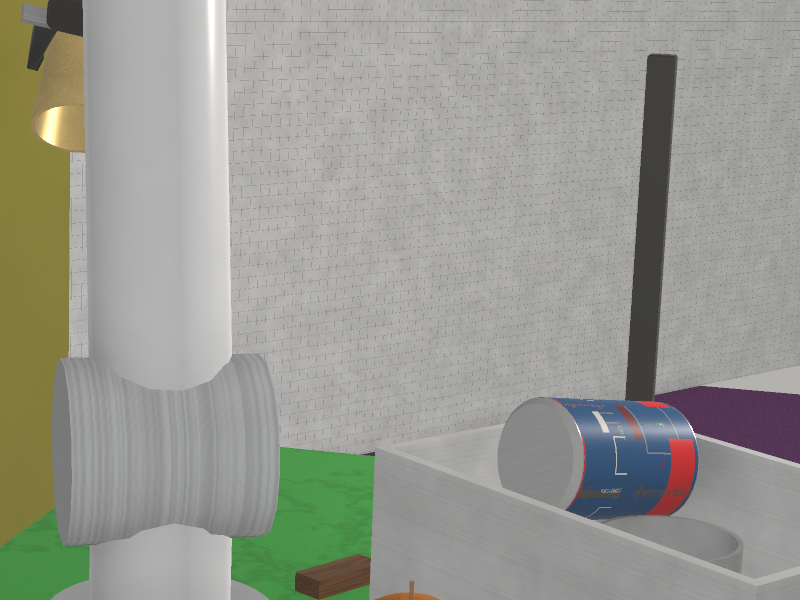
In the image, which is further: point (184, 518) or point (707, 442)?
point (707, 442)

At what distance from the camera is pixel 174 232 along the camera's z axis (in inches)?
41.44

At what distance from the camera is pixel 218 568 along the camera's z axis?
1.08m

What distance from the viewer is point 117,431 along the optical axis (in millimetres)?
1031

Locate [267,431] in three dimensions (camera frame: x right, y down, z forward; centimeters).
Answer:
(-7.4, 7.4, 105.3)

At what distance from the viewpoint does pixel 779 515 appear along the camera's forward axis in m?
1.16

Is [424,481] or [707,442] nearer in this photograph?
[424,481]

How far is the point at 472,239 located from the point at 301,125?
0.68m

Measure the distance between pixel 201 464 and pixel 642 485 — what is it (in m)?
0.28

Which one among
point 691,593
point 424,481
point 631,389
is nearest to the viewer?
point 691,593

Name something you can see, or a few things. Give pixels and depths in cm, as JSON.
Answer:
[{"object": "block", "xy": [334, 577], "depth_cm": 124.0}]

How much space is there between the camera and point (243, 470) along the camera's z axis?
3.442ft

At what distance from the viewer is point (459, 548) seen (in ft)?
3.62

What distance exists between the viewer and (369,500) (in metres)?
1.45

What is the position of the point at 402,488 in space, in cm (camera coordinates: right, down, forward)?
(0.2, 11.4, 114.0)

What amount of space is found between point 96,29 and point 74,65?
35.7 centimetres

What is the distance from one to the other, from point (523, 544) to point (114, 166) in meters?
0.31

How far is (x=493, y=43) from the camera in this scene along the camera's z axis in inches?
194.40
